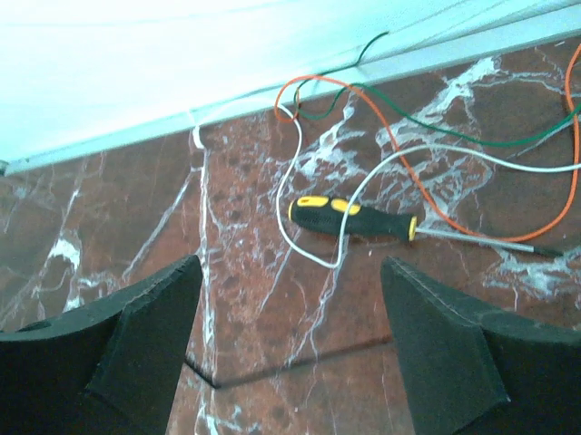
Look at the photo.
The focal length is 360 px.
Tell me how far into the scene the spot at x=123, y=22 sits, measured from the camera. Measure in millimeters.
270 mm
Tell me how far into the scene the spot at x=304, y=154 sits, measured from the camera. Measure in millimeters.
282 mm
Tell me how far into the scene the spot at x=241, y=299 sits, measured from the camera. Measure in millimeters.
268 mm
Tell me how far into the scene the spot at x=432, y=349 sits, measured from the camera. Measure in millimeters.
95 mm
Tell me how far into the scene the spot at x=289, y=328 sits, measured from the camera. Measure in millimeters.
244 mm
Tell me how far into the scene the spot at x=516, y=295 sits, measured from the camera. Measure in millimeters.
189 mm
